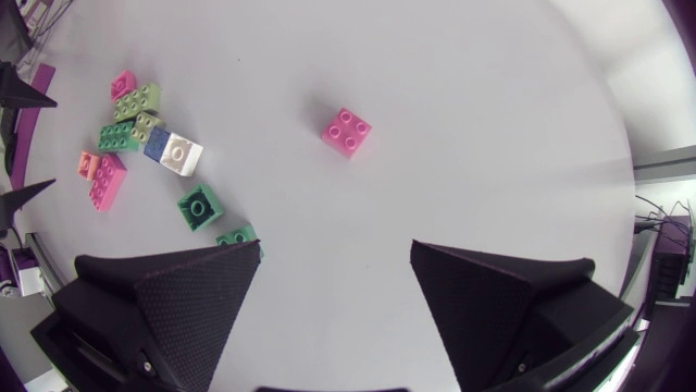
**Question:** Does the small pink brick near (344, 135) fit in 1.3 centimeters of space side to side? Reply YES or NO.
**Answer:** NO

**Question:** Roughly how far is the small pink brick near (344, 135) from the small green brick near (138, 101) in the actual scene, in centimeters?
**Answer:** 22.8 centimeters

**Question:** depth of the small pink brick near (344, 135)
Answer in centimeters.
**Answer:** 20.1 centimeters

